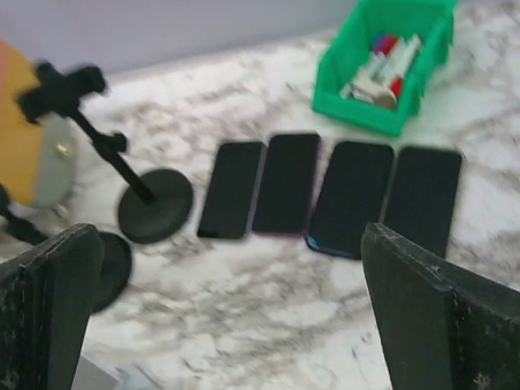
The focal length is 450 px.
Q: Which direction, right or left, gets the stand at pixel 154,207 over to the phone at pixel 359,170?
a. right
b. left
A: a
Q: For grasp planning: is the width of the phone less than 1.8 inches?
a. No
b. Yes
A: a
